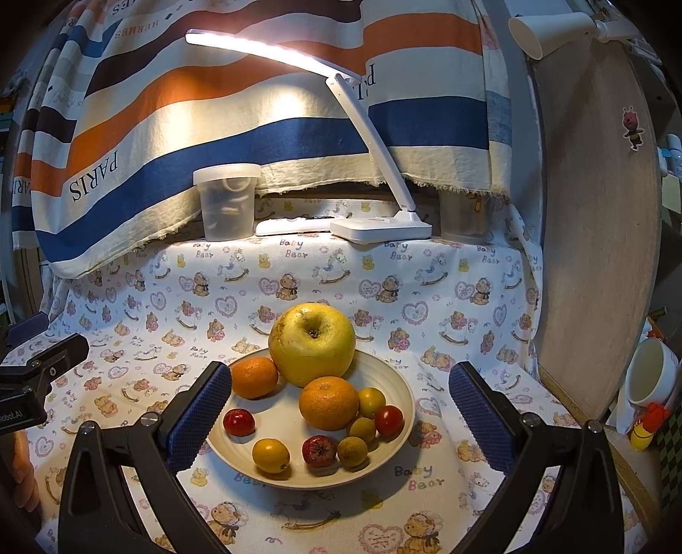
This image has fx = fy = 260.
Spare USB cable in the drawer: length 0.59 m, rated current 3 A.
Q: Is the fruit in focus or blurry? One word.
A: Focused
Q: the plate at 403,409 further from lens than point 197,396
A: yes
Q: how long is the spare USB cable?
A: The spare USB cable is 0.59 m long.
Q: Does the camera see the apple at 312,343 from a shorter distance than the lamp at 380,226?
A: yes
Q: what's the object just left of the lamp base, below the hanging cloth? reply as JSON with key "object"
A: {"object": "translucent plastic container with a white lid"}
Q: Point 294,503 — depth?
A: 0.137 m
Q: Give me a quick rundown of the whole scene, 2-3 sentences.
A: A plate of mixed fruit sits on a table covered with a white cloth printed with teddy bears and hearts, with dark gripper jaws on either side in the foreground. Behind it are a white desk lamp, which is on, and a translucent lidded container. A striped cloth in orange, blue, black and cream hangs at the back, and a curved wooden panel stands on the right.
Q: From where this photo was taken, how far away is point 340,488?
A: 0.152 m
